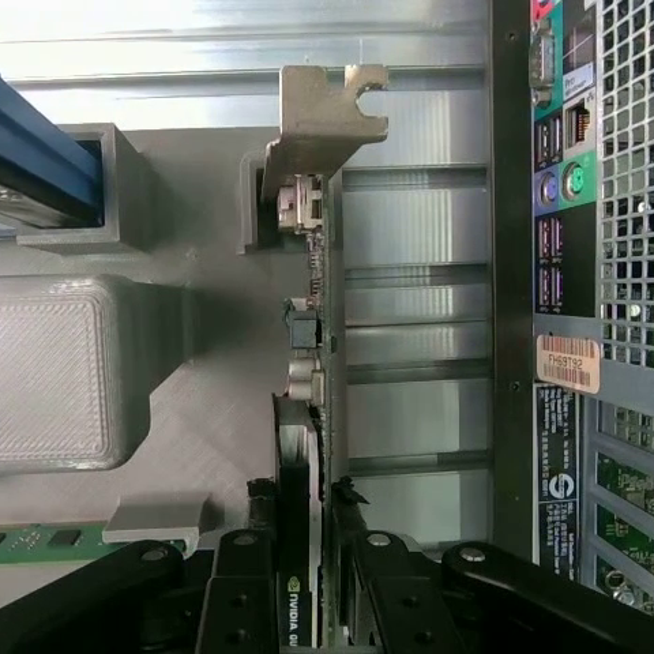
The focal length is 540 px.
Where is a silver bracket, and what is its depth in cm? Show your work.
Pixel: (323, 123)
Opposite edges: (281, 133), (386, 133)
Size in pixels = 386 - 281 = 105 px
Physical size ≈ 2.1 cm
Depth = focal length * physical size / size in pixels = 540 * 2.1 / 105 = 10.8 cm
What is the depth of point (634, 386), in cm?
15.5
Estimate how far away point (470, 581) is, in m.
0.09
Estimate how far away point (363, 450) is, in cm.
22.8
